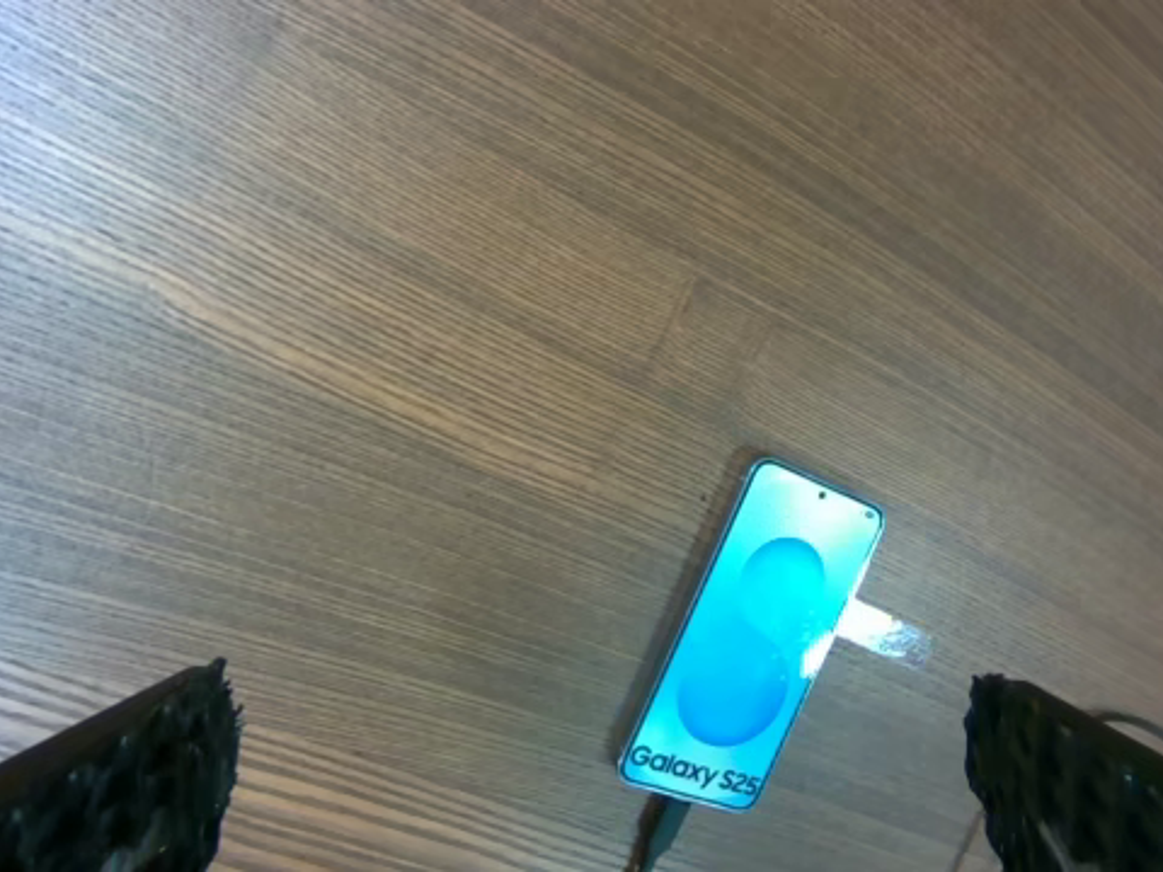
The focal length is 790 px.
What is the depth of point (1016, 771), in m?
0.09
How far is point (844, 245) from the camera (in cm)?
32.4
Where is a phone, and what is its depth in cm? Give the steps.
Location: (800, 534)
Endpoints: (684, 797), (823, 483)
Apparent size = sqrt((823 - 684)^2 + (797 - 483)^2) = 343 px
True size ≈ 14.5 cm
Distance = focal length * true size / apparent size = 790 * 14.5 / 343 = 33.4 cm
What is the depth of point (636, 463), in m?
0.31
